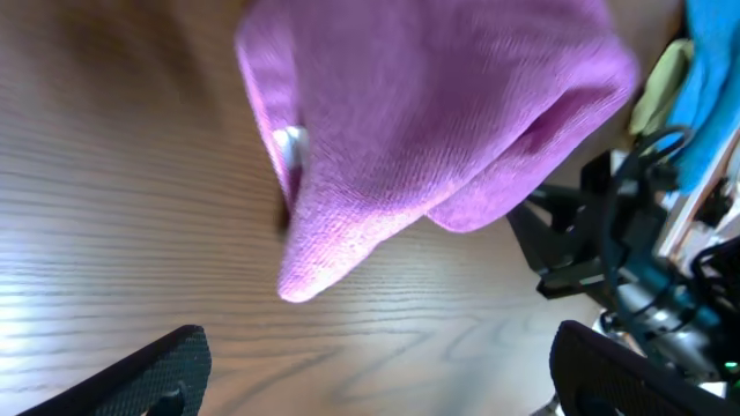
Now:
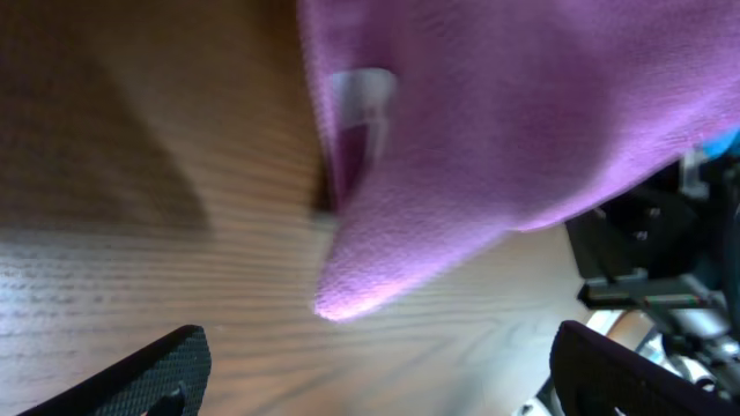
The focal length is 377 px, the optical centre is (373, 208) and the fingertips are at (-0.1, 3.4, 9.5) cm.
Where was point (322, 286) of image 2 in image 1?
[279, 276]
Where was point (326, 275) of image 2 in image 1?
[282, 269]
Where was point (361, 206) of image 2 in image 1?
[297, 218]
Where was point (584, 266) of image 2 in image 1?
[532, 261]
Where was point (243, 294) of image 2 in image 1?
[232, 290]
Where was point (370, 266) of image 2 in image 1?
[308, 259]
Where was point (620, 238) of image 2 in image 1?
[551, 232]
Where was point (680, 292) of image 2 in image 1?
[596, 273]
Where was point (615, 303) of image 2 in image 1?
[563, 290]
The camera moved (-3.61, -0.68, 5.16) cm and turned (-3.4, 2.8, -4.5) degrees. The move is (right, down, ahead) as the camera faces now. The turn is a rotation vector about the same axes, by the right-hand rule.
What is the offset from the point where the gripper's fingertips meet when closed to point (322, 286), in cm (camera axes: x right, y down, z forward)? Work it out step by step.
In image 1: (279, 276)
Lens distortion: small
With the camera's turn undone = (279, 276) rotated by (3.4, -2.8, 4.5) degrees = (256, 246)
Disparity in x = 256 - 322 = -66 px
Pixels from centre = 256 - 373 = -117 px
Depth = (focal length · move right - pixels from centre · move ahead) / disparity = (377 · (-3.61) - (-117) · 5.16) / (-66) = (-1360.97 - (-603.72)) / (-66) = -757.25 / (-66) = 11.5 cm
Right of the camera = (x - centre x) · depth / focal length = (322 - 373) · 11.5 / 377 = -1.6 cm
Down from the camera = (y - centre y) · depth / focal length = (286 - 208) · 11.5 / 377 = 2.4 cm
Offset = (right, down, depth) - fingertips = (-1.6, 2.4, 11.5) - (-0.1, 3.4, 9.5) = (-1.5, -1.0, 2.0) cm
Would the fingertips close on that exact spot? no
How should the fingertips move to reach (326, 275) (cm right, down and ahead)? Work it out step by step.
In image 1: (282, 269)
Lens distortion: small
With the camera's turn undone = (282, 269) rotated by (3.4, -2.8, 4.5) degrees = (259, 239)
Disparity in x = 259 - 326 = -67 px
Pixels from centre = 259 - 373 = -114 px
Depth = (focal length · move right - pixels from centre · move ahead) / disparity = (377 · (-3.61) - (-114) · 5.16) / (-67) = (-1360.97 - (-588.24)) / (-67) = -772.73 / (-67) = 11.5 cm
Right of the camera = (x - centre x) · depth / focal length = (326 - 373) · 11.5 / 377 = -1.4 cm
Down from the camera = (y - centre y) · depth / focal length = (275 - 208) · 11.5 / 377 = 2.0 cm
Offset = (right, down, depth) - fingertips = (-1.4, 2.0, 11.5) - (-0.1, 3.4, 9.5) = (-1.3, -1.4, 2.0) cm
Would the fingertips close on that exact spot? no
